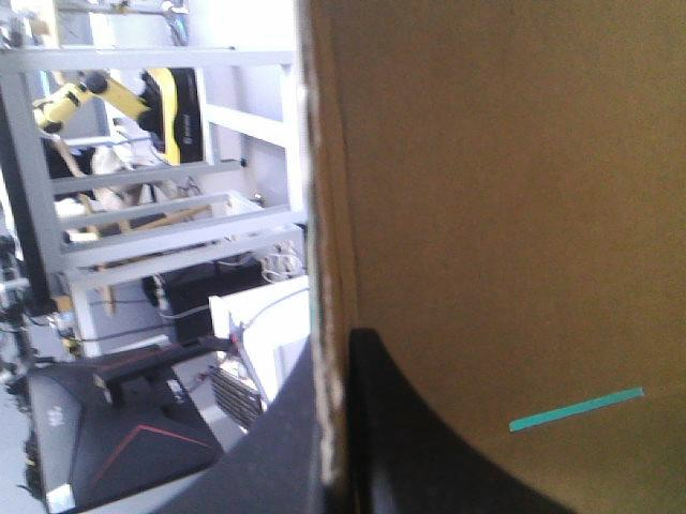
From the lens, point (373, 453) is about 0.072 m away.
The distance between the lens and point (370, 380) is 0.092 m.
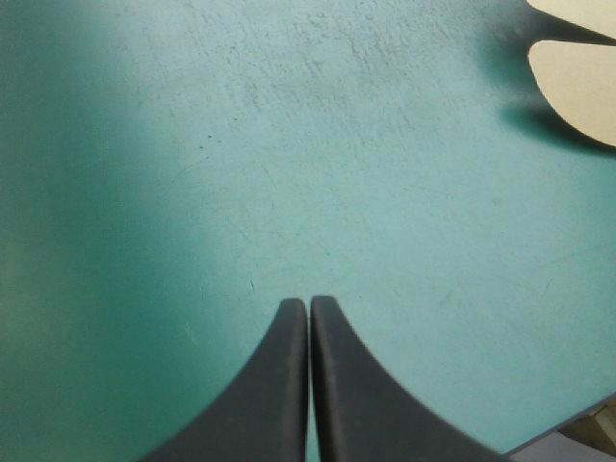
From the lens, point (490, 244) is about 0.380 m away.
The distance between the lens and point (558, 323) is 0.349 m.
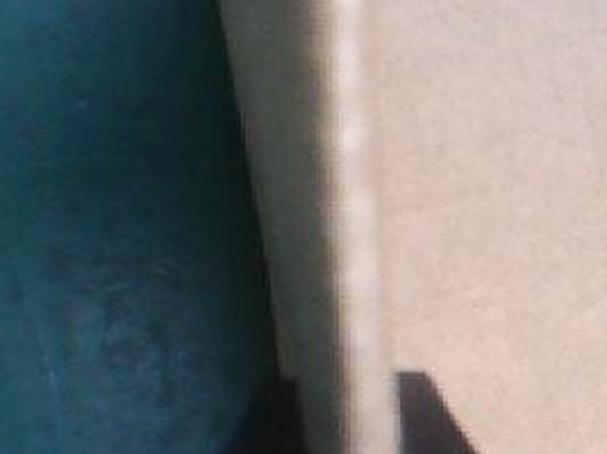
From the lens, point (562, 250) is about 0.186 m away.
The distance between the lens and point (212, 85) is 0.181 m.
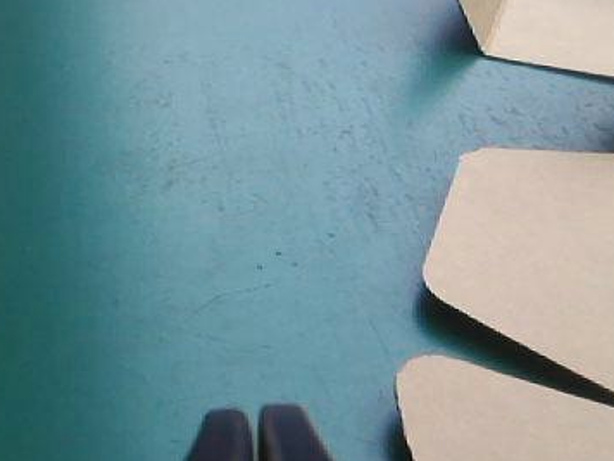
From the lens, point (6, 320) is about 0.368 m away.
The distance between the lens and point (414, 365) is 0.362 m.
